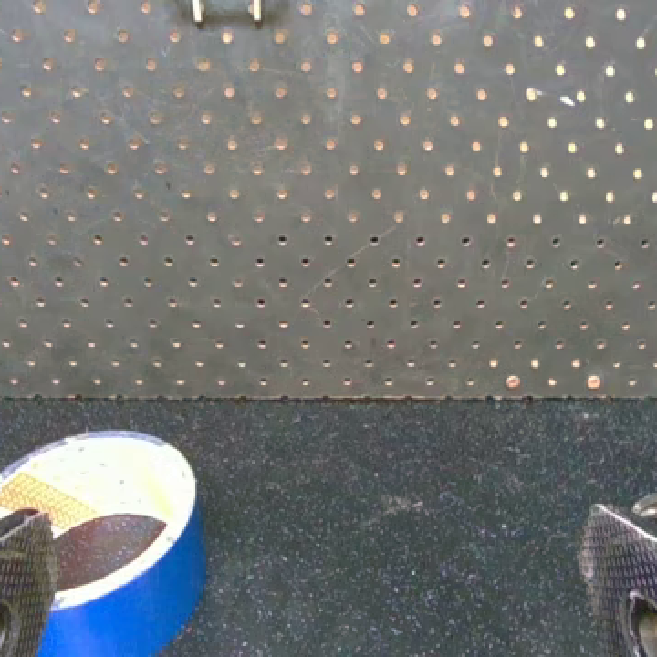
> How far to go forward till I'm level with the tape roll at [97, 535]?
roughly 5.1in
> State the up/down offset of the tape roll at [97, 535] from the gripper's pointing line in the gripper frame.
5.7in down
> For alignment with the tape roll at [97, 535], is a rightward move of the end effector required?
no
